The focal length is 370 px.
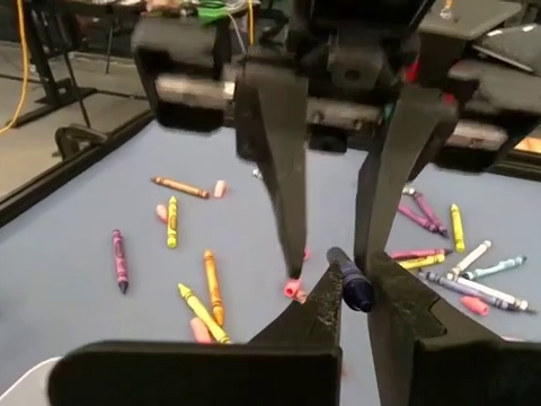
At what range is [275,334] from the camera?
0.061m

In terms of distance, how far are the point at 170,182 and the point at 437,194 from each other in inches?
14.33

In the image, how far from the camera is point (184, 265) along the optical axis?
0.386 metres

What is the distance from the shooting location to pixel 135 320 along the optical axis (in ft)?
1.087

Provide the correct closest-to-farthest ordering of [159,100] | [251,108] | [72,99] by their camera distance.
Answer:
[251,108] → [159,100] → [72,99]

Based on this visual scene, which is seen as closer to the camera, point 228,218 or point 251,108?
point 251,108

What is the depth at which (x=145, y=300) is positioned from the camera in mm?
350

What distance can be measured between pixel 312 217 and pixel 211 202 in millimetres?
130

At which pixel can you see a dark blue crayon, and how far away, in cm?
(352, 280), 8.7 cm

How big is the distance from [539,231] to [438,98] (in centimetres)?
39.0

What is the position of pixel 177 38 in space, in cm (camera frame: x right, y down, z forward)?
(-3.7, -6.6, 15.0)

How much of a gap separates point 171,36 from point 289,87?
0.051 m

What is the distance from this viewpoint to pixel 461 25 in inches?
30.85

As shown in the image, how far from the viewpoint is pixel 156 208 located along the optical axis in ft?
1.521

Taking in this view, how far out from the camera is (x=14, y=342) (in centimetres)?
31.6

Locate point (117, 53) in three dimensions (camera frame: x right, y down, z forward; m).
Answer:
(-1.473, -1.452, 3.694)

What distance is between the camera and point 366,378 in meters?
0.284

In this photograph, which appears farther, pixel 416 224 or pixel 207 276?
pixel 416 224
